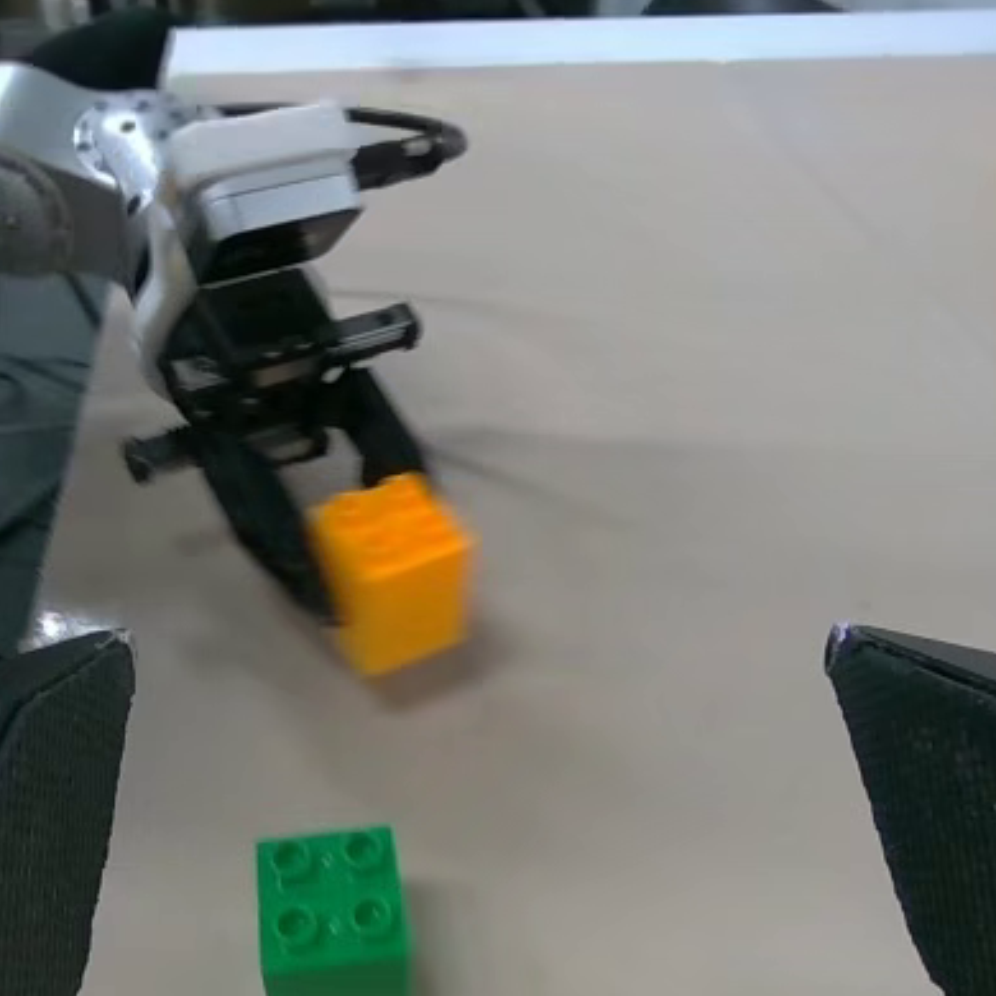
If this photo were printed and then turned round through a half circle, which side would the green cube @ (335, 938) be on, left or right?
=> right
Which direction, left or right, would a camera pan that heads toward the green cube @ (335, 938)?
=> left
